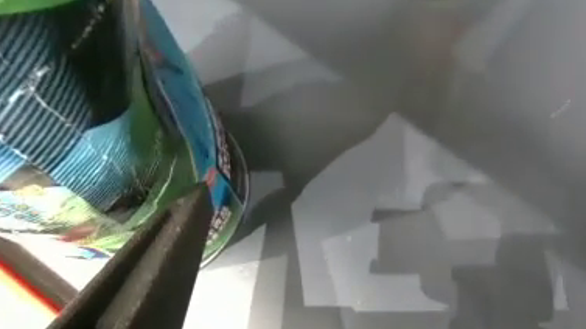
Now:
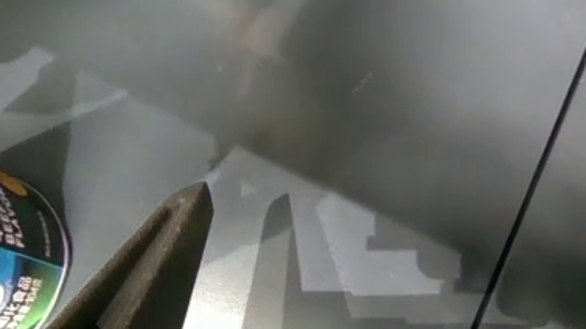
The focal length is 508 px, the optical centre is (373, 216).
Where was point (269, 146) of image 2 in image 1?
[471, 152]
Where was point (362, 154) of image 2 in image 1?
[557, 174]
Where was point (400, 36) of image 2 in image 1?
out of view
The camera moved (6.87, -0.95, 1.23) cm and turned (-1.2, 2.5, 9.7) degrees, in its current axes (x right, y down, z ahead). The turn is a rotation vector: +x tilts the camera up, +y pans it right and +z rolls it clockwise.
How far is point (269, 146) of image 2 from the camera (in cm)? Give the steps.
Same point in image 1: (471, 152)
Lens distortion: small
Without the rotation = (471, 152) rotated by (1.2, -2.5, -9.7) degrees = (436, 128)
Shift in x = 436 - 269 = 167 px
Pixels from centre = 436 - 373 = 63 px
Depth = (focal length · move right - pixels from centre · move ahead) / shift = (508 · 6.87 - 63 · 1.23) / 167 = (3489.96 - 77.49) / 167 = 3412.47 / 167 = 20.4 cm
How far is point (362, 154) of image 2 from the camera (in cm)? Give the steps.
Same point in image 1: (557, 174)
Lens distortion: small
Without the rotation = (557, 174) rotated by (1.2, -2.5, -9.7) degrees = (522, 136)
Shift in x = 522 - 362 = 160 px
Pixels from centre = 522 - 373 = 149 px
Depth = (focal length · move right - pixels from centre · move ahead) / shift = (508 · 6.87 - 149 · 1.23) / 160 = (3489.96 - 183.27) / 160 = 3306.69 / 160 = 20.7 cm
